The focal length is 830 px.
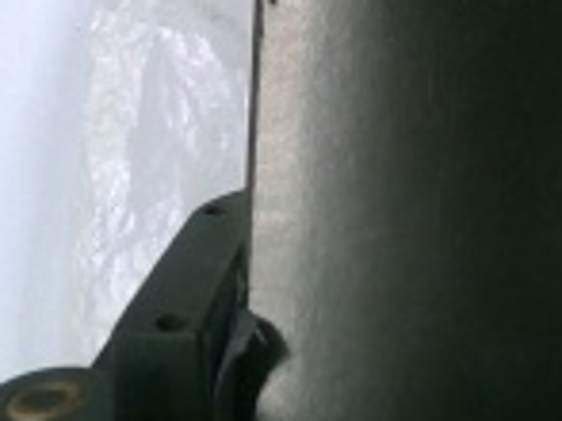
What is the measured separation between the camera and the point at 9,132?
0.271 meters

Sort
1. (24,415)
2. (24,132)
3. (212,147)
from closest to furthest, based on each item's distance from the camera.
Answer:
1. (24,415)
2. (212,147)
3. (24,132)

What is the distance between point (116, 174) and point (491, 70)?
0.119 metres

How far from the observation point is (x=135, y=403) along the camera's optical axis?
7.7cm

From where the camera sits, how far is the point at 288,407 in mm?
80

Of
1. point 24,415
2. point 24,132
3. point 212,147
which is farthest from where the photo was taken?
point 24,132

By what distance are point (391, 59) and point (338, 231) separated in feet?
0.062

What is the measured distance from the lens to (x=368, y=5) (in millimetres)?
87

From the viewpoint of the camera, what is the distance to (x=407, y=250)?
8.1 cm

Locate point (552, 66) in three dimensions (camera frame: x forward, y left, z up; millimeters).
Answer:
(82, -28, 15)

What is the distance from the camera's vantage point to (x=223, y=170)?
185mm

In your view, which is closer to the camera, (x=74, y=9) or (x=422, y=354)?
(x=422, y=354)

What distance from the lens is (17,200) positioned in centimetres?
26.3

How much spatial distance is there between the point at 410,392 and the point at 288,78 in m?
0.034

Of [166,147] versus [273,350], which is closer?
[273,350]

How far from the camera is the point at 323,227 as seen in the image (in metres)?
0.083

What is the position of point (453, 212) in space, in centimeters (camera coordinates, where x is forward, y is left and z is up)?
(8.1, -1.7, 0.0)

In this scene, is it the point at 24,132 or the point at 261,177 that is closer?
the point at 261,177

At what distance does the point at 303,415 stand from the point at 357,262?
0.015 meters

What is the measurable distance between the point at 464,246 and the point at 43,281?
0.193 metres

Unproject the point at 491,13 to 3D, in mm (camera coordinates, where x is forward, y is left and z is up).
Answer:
(84, -22, 21)

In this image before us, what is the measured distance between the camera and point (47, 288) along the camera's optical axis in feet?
0.825

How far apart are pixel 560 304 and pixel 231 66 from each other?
124 millimetres
